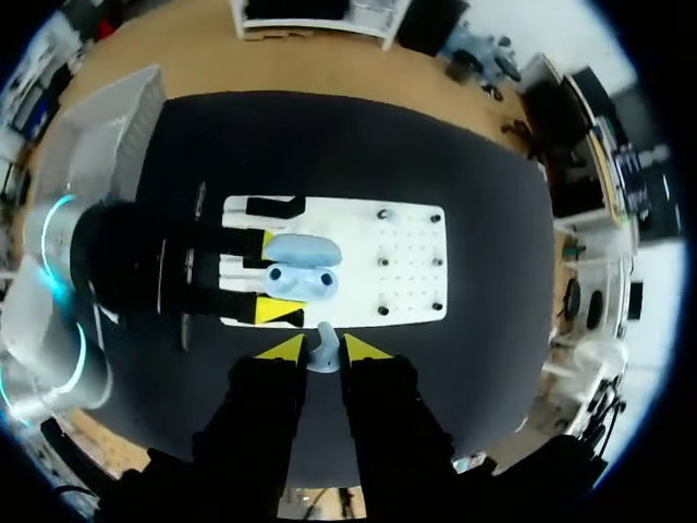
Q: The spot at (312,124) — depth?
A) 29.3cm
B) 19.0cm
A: A)
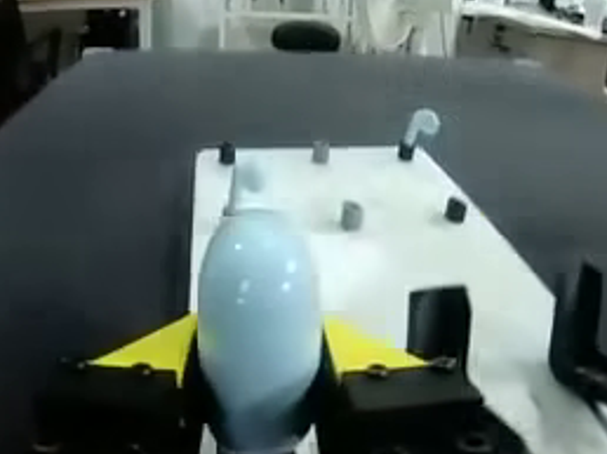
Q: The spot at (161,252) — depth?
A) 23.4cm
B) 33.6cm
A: A)
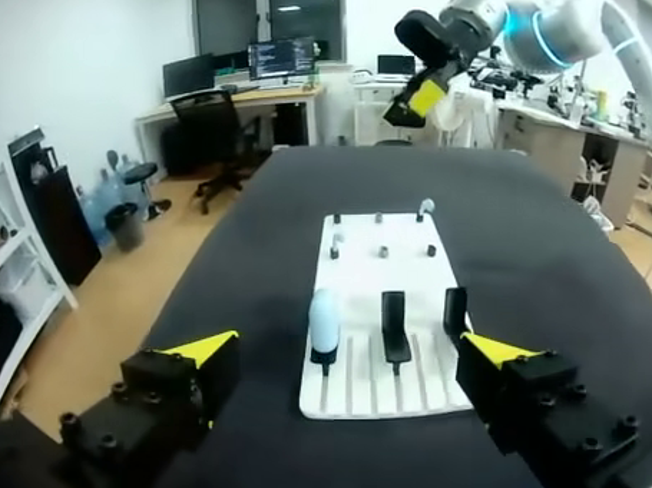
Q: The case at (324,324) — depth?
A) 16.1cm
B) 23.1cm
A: B)
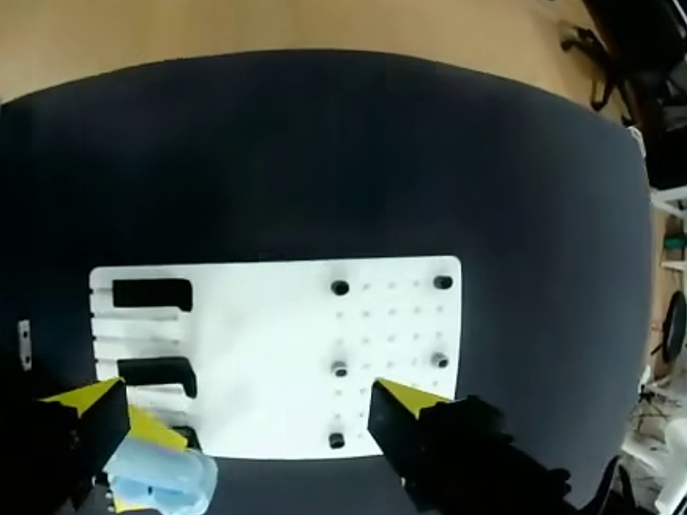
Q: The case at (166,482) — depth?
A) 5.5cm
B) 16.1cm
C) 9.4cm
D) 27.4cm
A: C)
